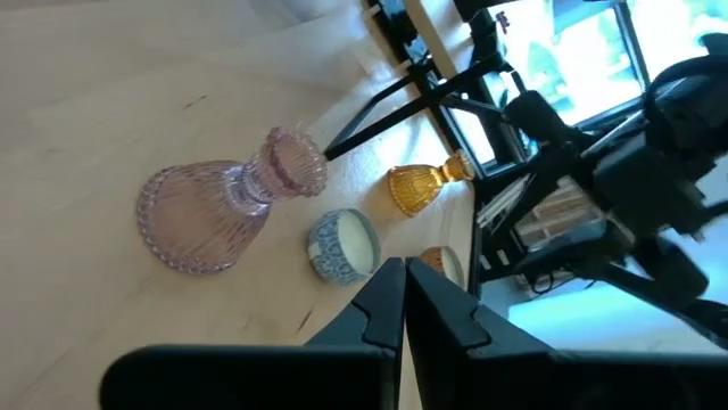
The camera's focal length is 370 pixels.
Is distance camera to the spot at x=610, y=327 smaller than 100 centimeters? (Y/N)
N.
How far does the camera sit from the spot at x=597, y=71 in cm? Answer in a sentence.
Its depth is about 268.1 centimeters.
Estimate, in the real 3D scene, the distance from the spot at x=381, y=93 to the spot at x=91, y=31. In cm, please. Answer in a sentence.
It's about 35.9 centimeters.
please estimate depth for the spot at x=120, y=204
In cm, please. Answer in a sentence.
I'd say 19.2 centimeters.
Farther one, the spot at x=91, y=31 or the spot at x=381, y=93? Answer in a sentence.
The spot at x=381, y=93 sits farther back.
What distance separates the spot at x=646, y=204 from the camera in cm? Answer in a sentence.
The camera is 22.5 centimeters from the spot at x=646, y=204.
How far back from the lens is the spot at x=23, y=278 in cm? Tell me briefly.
Roughly 15.1 centimeters from the viewpoint.
